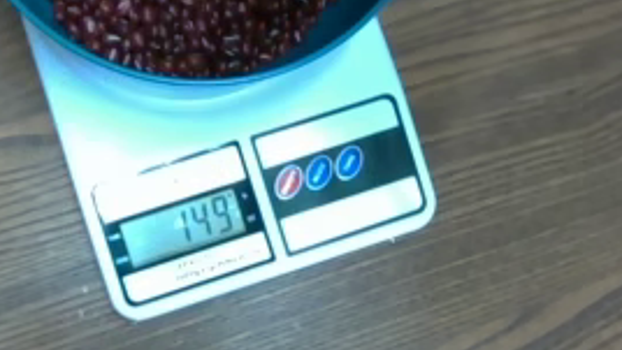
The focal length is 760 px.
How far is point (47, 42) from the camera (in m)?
0.33
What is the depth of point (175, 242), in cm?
33.3
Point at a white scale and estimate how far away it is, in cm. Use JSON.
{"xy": [249, 179], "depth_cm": 33.6}
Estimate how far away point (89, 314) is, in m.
0.34
